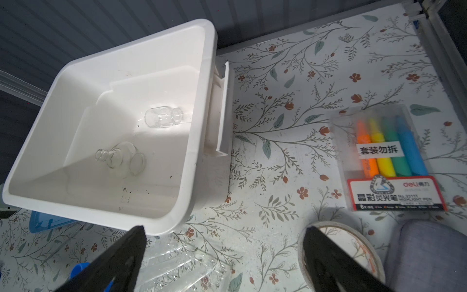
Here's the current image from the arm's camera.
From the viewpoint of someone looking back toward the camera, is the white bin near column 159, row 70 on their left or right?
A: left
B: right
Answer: B
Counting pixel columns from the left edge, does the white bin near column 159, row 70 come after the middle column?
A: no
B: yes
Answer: A
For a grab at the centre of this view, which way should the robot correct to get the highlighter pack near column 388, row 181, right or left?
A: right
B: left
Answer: A
